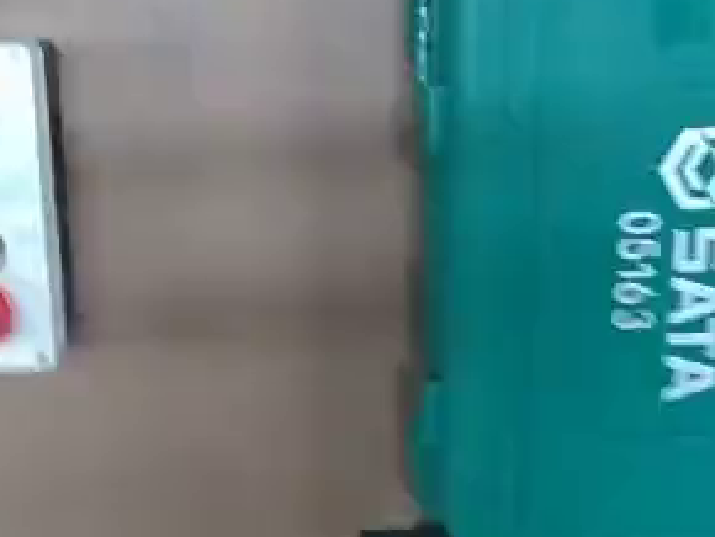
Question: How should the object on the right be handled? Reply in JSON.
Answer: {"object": "teal SATA case", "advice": ["check that it is closed before lifting", "grip it firmly by a handle or a solid edge", "keep it level in case there are loose items inside"]}

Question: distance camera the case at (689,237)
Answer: Approximately 49.4 centimeters

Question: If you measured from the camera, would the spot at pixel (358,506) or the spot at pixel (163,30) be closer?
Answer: The spot at pixel (163,30)

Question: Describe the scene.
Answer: A teal case with white SATA lettering fills the right side of a plain brownish surface. At the left edge is part of a white box with a red, button-like spot on it. The picture is blurry, and a small dark shape shows at the bottom edge.

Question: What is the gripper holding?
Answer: Nothing that can be seen.

